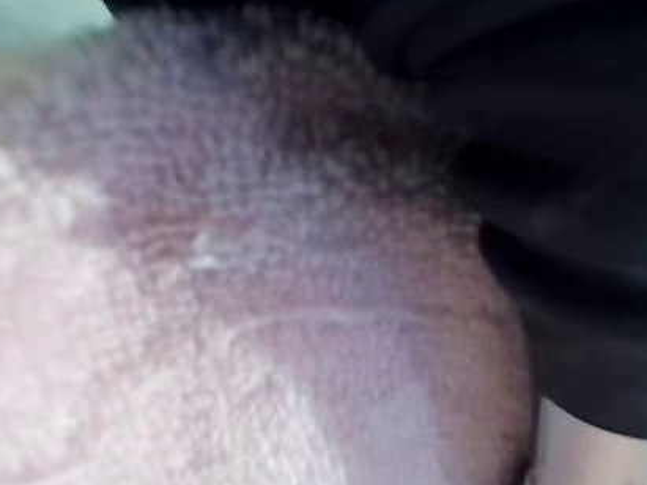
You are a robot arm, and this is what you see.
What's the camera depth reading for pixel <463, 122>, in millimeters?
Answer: 75 mm
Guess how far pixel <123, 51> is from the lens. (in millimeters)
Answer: 90 mm
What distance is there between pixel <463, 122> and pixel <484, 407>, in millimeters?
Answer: 58 mm
